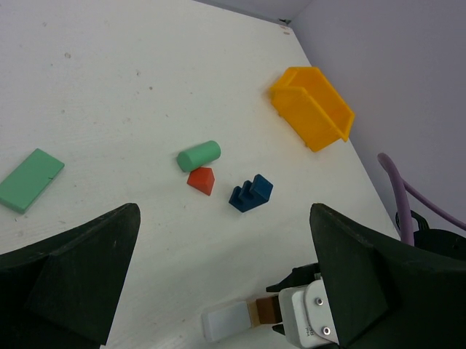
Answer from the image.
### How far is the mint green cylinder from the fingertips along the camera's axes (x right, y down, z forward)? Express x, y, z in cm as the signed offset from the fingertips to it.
(-5.1, -4.9, 23.1)

